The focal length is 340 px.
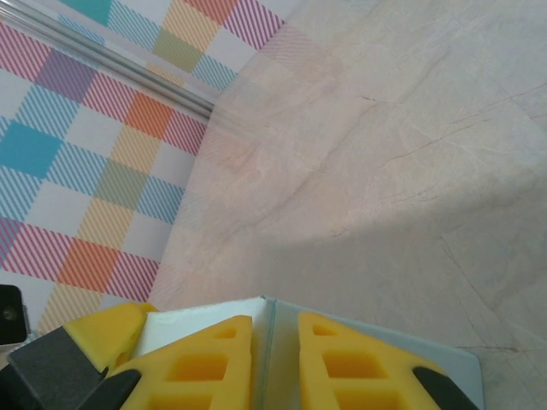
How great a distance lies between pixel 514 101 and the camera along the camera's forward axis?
0.532 feet

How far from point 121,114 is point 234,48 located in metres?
0.293

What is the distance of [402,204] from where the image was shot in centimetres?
19.9

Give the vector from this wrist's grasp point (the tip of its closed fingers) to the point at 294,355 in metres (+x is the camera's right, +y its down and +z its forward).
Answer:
(0.006, 0.007, 0.002)

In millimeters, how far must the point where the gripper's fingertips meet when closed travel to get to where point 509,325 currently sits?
101

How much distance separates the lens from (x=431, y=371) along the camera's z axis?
0.061 m

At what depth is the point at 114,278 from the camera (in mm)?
669

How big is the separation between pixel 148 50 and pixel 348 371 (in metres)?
0.755

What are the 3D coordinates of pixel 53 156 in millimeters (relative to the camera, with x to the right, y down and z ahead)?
(-418, -96, 644)

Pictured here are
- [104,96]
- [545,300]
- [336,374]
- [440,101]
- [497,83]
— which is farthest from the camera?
[104,96]

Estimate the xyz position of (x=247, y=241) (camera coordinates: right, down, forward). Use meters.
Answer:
(-0.024, 0.038, 0.362)

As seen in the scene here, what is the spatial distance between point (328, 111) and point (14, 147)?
605 mm

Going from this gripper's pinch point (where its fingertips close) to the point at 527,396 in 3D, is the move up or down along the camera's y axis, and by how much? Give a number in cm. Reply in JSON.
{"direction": "down", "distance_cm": 3.3}

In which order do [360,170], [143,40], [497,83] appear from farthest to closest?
[143,40] > [360,170] > [497,83]

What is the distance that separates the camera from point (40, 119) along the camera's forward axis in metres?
0.642

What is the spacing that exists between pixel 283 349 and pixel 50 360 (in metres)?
0.148

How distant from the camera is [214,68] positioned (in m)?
0.686

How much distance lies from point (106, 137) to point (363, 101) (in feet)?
1.981

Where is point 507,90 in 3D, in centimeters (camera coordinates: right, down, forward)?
(12.0, -5.8, 16.7)

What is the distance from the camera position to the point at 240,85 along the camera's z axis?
625 millimetres

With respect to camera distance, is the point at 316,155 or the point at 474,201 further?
the point at 316,155

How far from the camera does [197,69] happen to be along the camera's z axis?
2.302 ft

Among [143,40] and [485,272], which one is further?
[143,40]

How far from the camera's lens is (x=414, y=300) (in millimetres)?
169

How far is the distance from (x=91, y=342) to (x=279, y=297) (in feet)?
0.461

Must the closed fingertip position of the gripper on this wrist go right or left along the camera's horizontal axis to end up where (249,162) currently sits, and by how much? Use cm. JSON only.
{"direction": "left", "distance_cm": 2.7}
